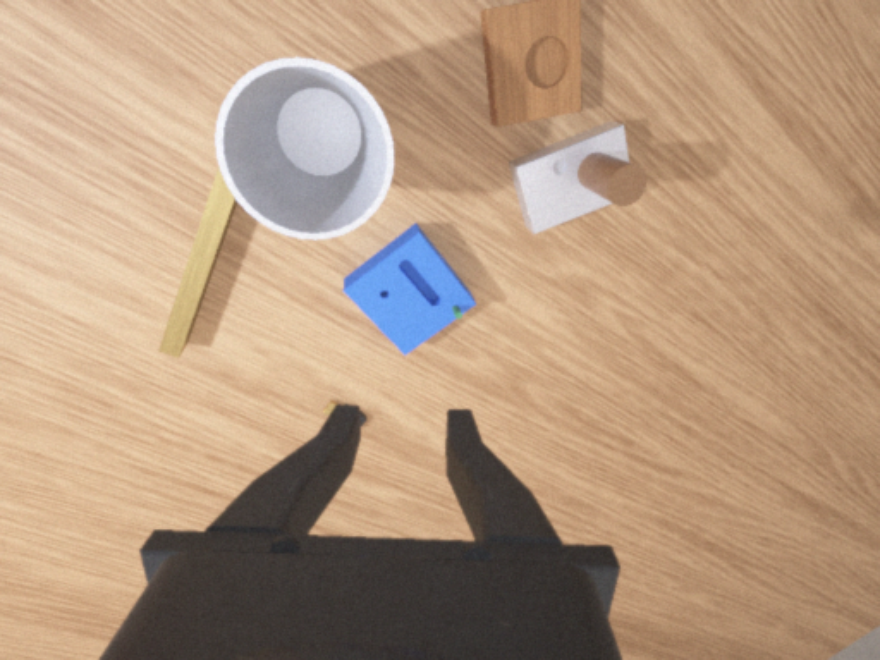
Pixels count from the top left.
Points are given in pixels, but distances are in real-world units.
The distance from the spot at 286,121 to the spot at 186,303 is 0.136m.
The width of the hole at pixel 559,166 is 0.010m.
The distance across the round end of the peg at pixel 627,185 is 0.024m.
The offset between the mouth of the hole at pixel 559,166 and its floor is 0.004m.
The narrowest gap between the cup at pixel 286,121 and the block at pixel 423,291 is 0.051m.
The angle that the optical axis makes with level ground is 60 degrees.
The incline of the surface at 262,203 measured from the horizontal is 81 degrees.
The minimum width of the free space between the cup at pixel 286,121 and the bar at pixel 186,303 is 0.014m.
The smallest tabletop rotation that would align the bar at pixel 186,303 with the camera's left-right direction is 62 degrees.
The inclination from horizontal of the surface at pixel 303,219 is 82 degrees.
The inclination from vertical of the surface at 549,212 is 90 degrees.
